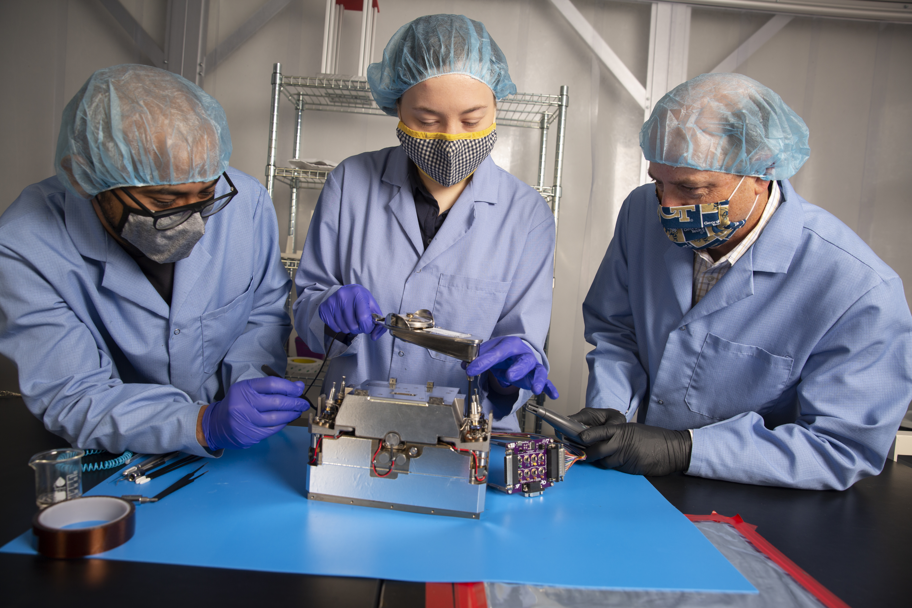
**Need the farther of the checkered face mask with yellow trim seen at (447, 151) and the purple nitrile glove seen at (253, 412) from the camera.**
checkered face mask with yellow trim

**What size is the roll of amber kapton tape along its longest edge (millimeters)? No need to be exact. Digits only.**
98

**Which one is less deep in the scene, the black eyeglasses or the roll of amber kapton tape?**
roll of amber kapton tape

**Along whichever side is longest, how long is the black eyeglasses (millimeters)? No need to be exact. Digits only.**
148

**Give me the depth of the surgical cap seen at (140, 131). Report lengths in millimeters. No need to be exact. Digits only.**
850

